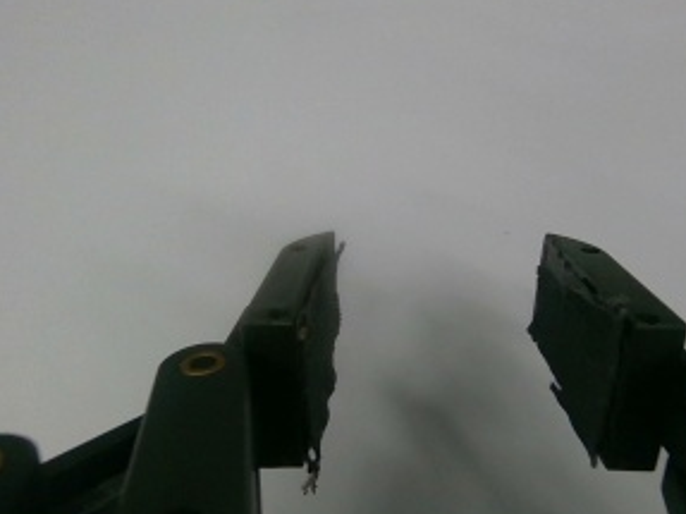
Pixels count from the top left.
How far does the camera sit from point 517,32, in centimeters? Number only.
21.8
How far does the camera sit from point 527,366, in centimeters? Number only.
13.9
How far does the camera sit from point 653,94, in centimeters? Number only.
19.6
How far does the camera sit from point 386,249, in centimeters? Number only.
16.0
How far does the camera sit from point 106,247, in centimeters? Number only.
16.4
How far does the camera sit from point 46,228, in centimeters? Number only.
16.8
